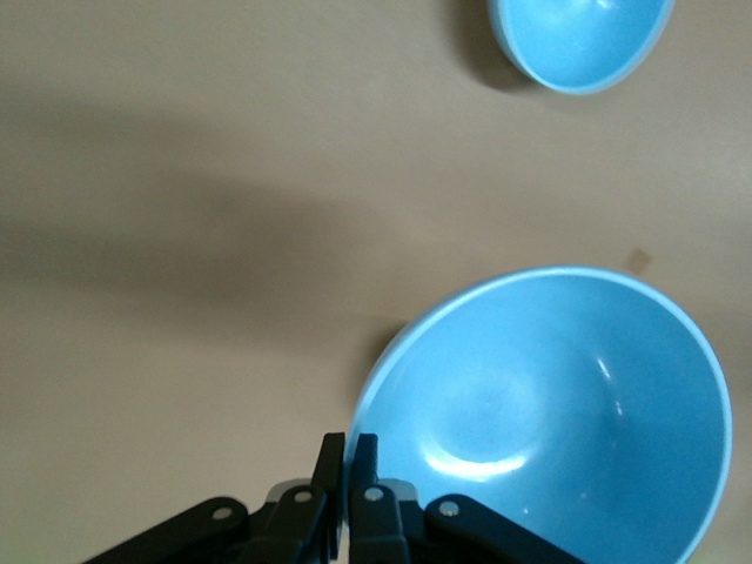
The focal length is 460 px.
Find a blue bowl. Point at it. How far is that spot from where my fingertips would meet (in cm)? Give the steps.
Where the fingertips would meet: at (351, 459), depth ≈ 16.4 cm
Blue bowl: at (557, 394), depth ≈ 17.9 cm
Forward = object depth - fingertip depth = 17.9 - 16.4 = 1.5 cm
Right of the fingertips ≈ 8.1 cm
Down from the fingertips ≈ -2.0 cm
Straight-line distance = sqrt(forward^2 + right^2 + down^2) = sqrt(1.5^2 + 8.1^2 + (-2.0)^2) = 8.5 cm
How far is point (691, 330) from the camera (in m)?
0.144
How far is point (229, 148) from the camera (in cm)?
33.8
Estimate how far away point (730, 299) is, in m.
0.542
